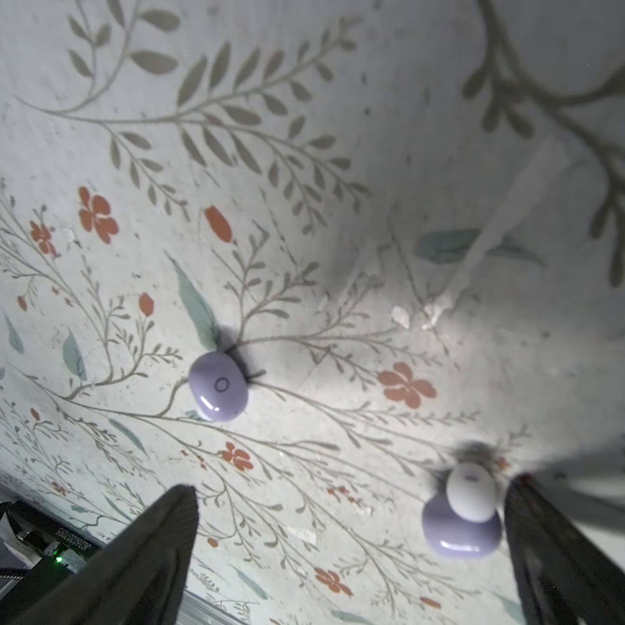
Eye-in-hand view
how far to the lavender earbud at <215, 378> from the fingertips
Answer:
It measures 2.1in.
